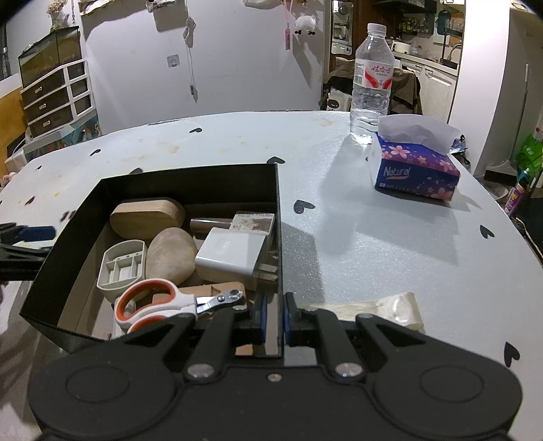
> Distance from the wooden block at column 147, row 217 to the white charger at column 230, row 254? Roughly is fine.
Approximately 10cm.
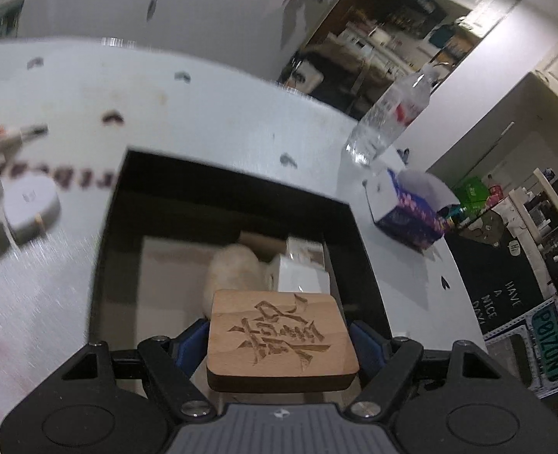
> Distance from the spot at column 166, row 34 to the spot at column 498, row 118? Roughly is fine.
Approximately 172cm.
